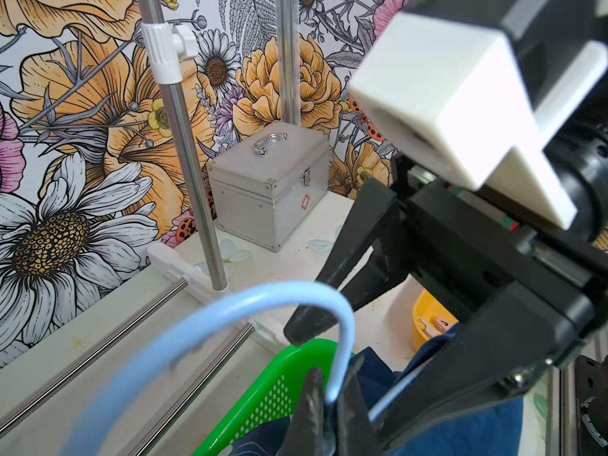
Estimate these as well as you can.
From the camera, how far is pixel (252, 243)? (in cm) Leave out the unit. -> 69.2
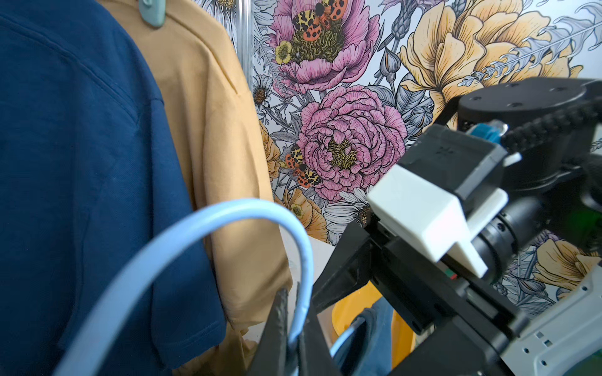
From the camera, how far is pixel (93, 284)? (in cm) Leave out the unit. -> 14.9
